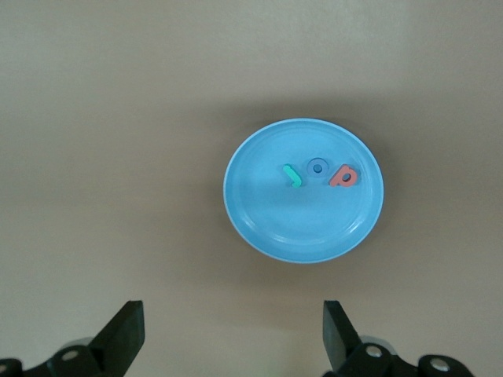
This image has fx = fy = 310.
[INFO] the blue plate real width: 19.4 cm.
